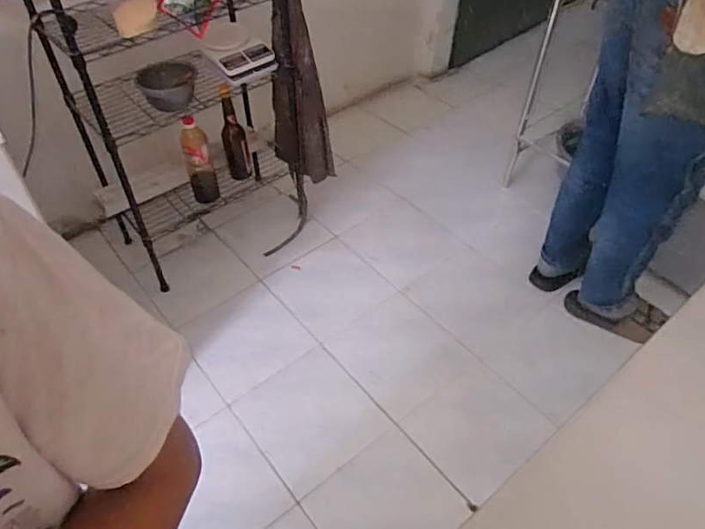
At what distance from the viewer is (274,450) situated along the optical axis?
1.23 m

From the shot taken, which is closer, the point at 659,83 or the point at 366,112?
the point at 659,83

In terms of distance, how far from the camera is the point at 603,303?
1.44 metres

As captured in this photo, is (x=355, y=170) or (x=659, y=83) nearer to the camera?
(x=659, y=83)

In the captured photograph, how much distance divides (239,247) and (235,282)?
0.437ft

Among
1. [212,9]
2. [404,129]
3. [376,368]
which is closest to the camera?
[212,9]

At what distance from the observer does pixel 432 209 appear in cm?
185.3

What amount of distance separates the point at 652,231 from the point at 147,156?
1.25m

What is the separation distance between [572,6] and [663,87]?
143.8 cm

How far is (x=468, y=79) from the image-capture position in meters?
2.33

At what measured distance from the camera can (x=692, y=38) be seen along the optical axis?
868mm

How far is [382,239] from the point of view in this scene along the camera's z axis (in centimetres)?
169.5

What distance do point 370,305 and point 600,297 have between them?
0.60m

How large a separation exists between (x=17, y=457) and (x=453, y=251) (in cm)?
154.1

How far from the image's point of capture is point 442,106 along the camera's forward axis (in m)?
2.22

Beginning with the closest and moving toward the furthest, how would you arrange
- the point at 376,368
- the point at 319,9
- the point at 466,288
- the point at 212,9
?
the point at 212,9 < the point at 376,368 < the point at 466,288 < the point at 319,9

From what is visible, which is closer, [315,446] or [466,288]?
[315,446]

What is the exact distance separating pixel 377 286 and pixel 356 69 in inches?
39.70

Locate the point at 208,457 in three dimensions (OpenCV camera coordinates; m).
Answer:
(-0.333, 0.446, 1.195)

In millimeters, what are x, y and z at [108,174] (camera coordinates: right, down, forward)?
(-662, -244, 1382)

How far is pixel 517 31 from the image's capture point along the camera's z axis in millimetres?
2391

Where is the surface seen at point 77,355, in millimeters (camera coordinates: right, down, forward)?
(-145, 48, 267)

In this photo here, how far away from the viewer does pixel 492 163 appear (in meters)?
2.01
